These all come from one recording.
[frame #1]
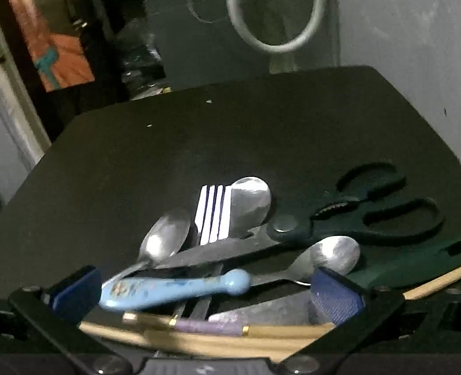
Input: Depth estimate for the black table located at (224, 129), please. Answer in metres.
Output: 0.352
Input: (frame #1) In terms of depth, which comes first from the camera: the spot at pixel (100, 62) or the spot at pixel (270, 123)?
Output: spot at pixel (270, 123)
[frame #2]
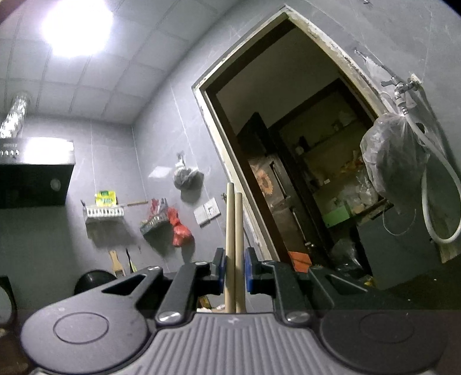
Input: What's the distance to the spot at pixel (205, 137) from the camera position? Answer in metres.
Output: 1.188
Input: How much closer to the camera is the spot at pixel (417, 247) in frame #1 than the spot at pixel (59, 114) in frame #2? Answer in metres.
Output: 1.069
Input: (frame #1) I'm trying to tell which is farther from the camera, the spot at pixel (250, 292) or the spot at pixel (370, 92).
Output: spot at pixel (370, 92)
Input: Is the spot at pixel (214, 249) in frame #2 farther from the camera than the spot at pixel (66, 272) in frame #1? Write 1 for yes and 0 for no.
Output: 1
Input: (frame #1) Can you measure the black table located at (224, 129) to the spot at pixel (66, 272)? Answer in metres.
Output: 0.215
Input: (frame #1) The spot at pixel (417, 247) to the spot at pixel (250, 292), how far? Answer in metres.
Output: 0.111
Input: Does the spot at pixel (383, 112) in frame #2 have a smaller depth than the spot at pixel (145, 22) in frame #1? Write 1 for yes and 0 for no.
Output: 1
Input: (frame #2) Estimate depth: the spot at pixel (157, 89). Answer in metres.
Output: 1.561
